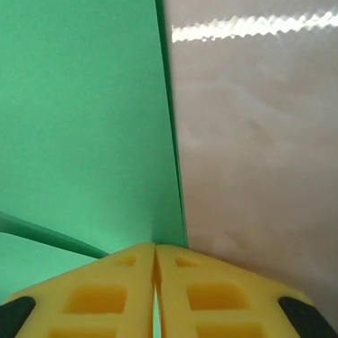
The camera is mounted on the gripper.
### Where is the green paper near (49, 85) vertically relative to where my hand is pointing, in the wrist camera image? Roughly is fine. Write numbers in words.
up: four centimetres

### Which way is the green paper near (49, 85), left or right of the gripper jaws?
left

### What is the projected distance from the fingertips to the green paper near (49, 85) along the approach direction? Roughly is fine. Write numbers in words.
two centimetres

